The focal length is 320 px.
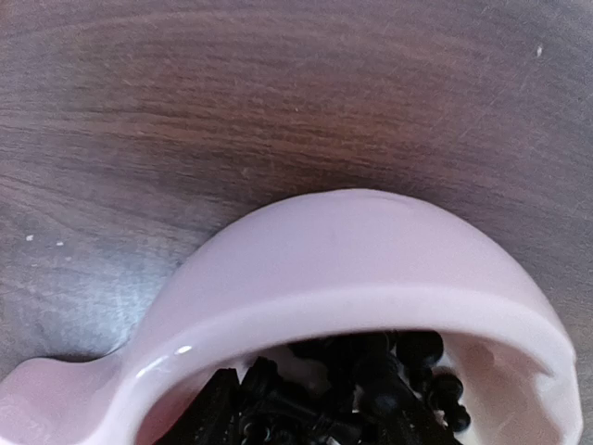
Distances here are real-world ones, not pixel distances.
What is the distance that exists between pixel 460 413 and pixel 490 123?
0.099 m

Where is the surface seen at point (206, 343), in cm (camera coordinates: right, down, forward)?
(-1.6, 2.1, 4.9)

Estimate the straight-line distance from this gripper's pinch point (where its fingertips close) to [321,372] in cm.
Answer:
0.9

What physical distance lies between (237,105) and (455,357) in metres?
0.114

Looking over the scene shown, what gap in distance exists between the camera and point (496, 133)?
0.093 m

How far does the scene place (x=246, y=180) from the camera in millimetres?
98

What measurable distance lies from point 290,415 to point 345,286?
0.059m

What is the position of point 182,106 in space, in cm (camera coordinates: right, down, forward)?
(-4.0, -3.9, 9.6)

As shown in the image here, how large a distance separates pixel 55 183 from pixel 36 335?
8.0 centimetres

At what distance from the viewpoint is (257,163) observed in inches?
3.84

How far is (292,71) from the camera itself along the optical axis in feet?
0.307

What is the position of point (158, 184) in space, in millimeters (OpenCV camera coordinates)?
(-49, -12, 100)

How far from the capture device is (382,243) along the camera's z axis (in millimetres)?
59

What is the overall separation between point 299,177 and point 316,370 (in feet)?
0.211

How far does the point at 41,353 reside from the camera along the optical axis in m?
0.113

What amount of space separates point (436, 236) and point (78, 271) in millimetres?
129

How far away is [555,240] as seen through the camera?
0.313 ft

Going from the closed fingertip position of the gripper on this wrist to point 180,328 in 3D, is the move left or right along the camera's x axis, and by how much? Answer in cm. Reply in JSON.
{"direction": "left", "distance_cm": 2.3}

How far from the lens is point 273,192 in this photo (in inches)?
3.88

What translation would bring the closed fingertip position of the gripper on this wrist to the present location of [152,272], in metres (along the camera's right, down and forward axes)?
(-0.055, -0.036, 0.011)

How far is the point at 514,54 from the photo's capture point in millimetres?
88
